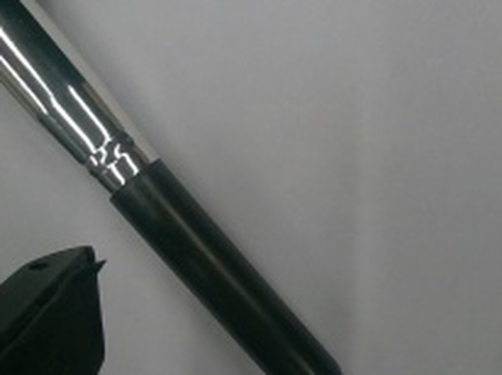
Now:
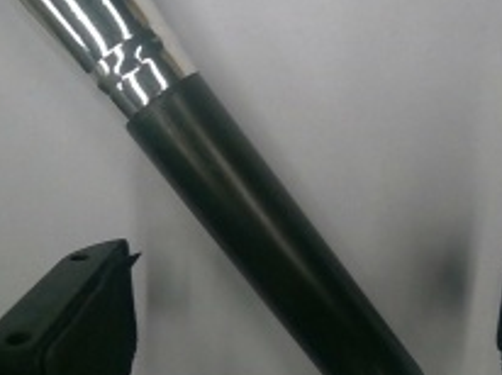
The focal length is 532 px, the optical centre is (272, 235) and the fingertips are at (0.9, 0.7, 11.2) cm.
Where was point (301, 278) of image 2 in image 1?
[243, 300]
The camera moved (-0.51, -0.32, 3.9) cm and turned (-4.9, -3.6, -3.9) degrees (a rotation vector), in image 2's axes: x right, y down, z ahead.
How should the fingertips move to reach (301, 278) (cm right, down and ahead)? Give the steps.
Same point in image 1: (243, 300)
Lens distortion: small
With the camera's turn undone = (243, 300) rotated by (4.9, 3.6, 3.9) degrees = (274, 253)
Disparity in x = 274 - 301 = -27 px
Pixels from centre = 274 - 272 = 2 px
Depth = (focal length * move right - pixels from centre * move ahead) / disparity = (532 * (-0.51) - 2 * 3.9) / (-27) = (-271.32 - 7.8) / (-27) = -279.12 / (-27) = 10.3 cm
Right of the camera = (x - centre x) * depth / focal length = (301 - 272) * 10.3 / 532 = 0.6 cm
Down from the camera = (y - centre y) * depth / focal length = (278 - 235) * 10.3 / 532 = 0.8 cm
From the fingertips = (right, down, depth) - fingertips = (0.6, 0.8, 10.3) - (0.9, 0.7, 11.2) = (-0.3, 0.1, -0.9) cm
Between the fingers? yes
